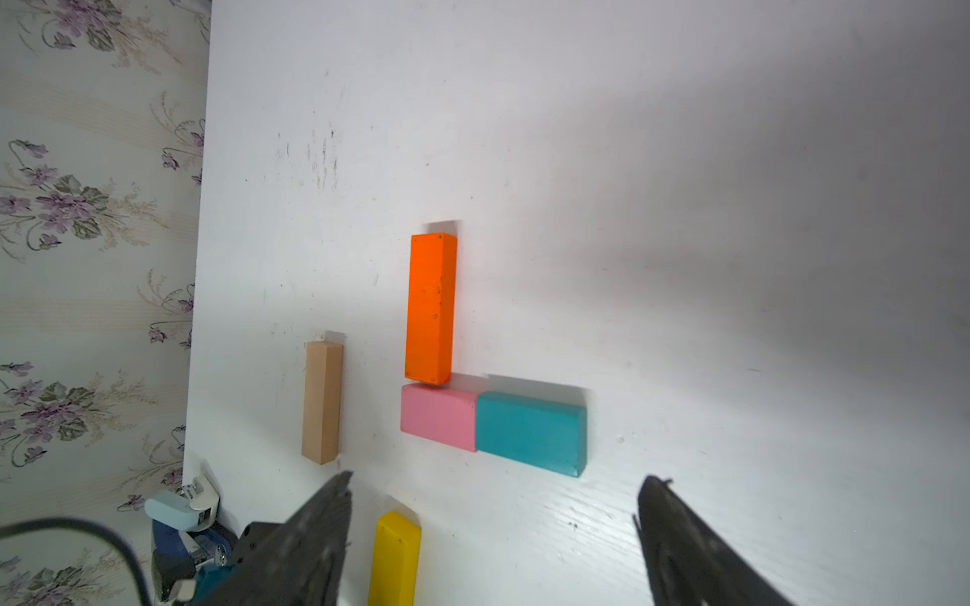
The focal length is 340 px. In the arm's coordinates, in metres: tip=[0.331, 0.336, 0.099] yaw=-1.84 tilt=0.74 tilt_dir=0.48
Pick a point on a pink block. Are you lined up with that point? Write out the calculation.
Pink block: pixel (438, 416)
Going straight down, the gripper lands at: (580, 428)
Gap right in the image ~ -0.083 m
Gap up in the image ~ -0.007 m (measured in the arm's xy plane; from this camera angle, the point appears above the landing spot)
Image right, in the arm's axes = (cos(yaw), sin(yaw)) = (cos(-1.84), sin(-1.84)) = (-0.266, -0.964)
Image up, in the arm's axes = (-sin(yaw), cos(yaw)) = (0.964, -0.266)
Move = gap right * image right + gap up * image up = -0.083 * (-0.266, -0.964) + (-0.007) * (0.964, -0.266) = (0.015, 0.082) m
Goal = tip + move = (0.331, 0.336) + (0.015, 0.082) = (0.346, 0.418) m
Length of the move = sqrt(0.015**2 + 0.082**2) = 0.083 m
Lined up (within 0.02 m)? 0.083 >= 0.02, so no
